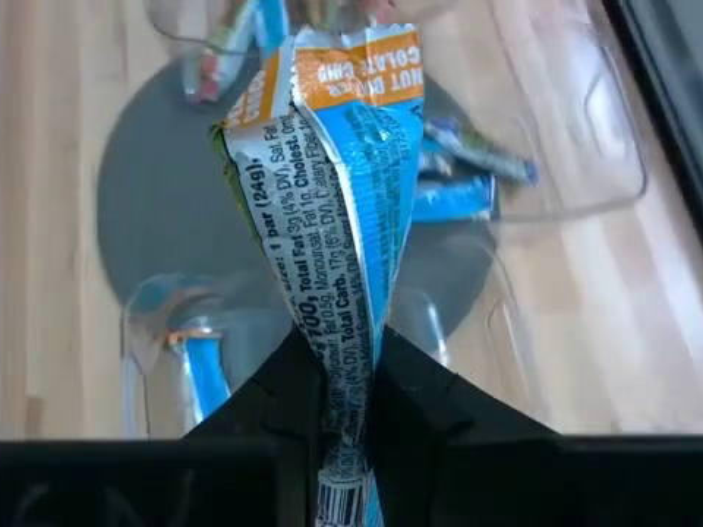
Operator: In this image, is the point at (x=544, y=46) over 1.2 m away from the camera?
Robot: No.
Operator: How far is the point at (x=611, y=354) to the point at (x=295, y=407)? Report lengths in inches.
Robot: 18.1 in.
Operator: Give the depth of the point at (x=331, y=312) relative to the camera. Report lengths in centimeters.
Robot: 8.1 cm.
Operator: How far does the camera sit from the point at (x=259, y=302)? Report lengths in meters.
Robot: 0.408 m.
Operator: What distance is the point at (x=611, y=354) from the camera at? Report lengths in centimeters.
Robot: 45.2 cm.
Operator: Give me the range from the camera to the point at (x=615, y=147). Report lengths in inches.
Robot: 20.5 in.
